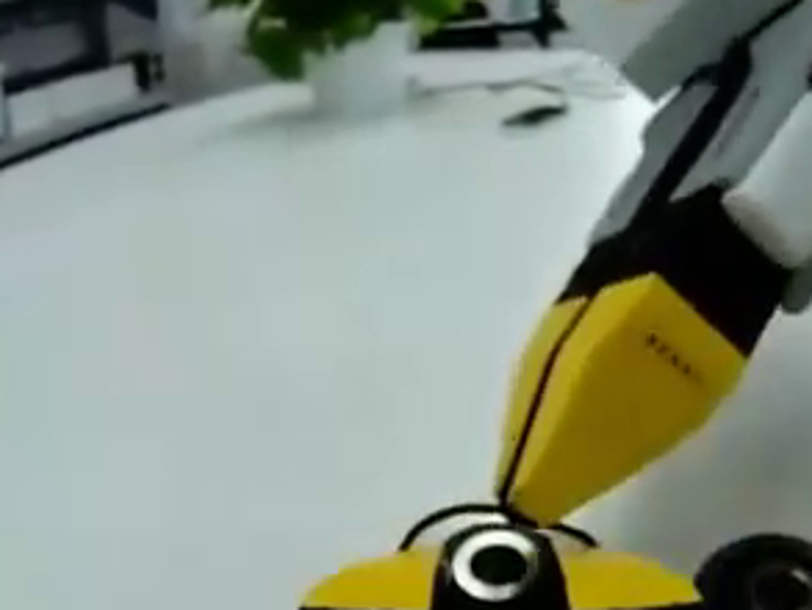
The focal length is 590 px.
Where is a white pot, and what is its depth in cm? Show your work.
Location: (364, 81)
Edges: (313, 101), (407, 59)
Apparent span = √((407 - 313)² + (101 - 59)²) = 103 px
Real span ≈ 14.6 cm
Depth = focal length × real span / apparent span = 590 × 14.6 / 103 = 83.6 cm
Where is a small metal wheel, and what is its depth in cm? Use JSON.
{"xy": [782, 597], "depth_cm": 10.5}
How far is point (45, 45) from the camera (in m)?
1.980
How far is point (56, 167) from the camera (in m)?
0.702
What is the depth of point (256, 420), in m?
0.199
